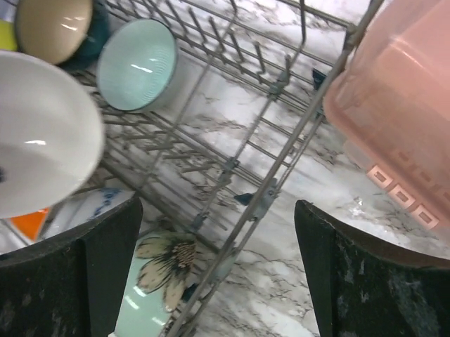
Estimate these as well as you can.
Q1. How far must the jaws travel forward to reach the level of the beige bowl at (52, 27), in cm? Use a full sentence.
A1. Along where the gripper points, the separation between its tips and the beige bowl at (52, 27) is 28.3cm.

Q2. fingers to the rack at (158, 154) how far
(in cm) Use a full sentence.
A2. Right now, the rack at (158, 154) is 25.2cm from the gripper tips.

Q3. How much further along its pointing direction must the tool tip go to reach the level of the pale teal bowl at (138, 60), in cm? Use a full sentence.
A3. The pale teal bowl at (138, 60) lies ahead of the gripper tips, along the gripper axis, by 25.2cm.

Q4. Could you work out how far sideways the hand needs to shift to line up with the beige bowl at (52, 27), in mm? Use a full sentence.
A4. The TCP must translate sideways to align with the beige bowl at (52, 27), by 216mm left.

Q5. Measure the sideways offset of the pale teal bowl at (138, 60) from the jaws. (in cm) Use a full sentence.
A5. The TCP must translate sideways to align with the pale teal bowl at (138, 60), by 10.6cm left.

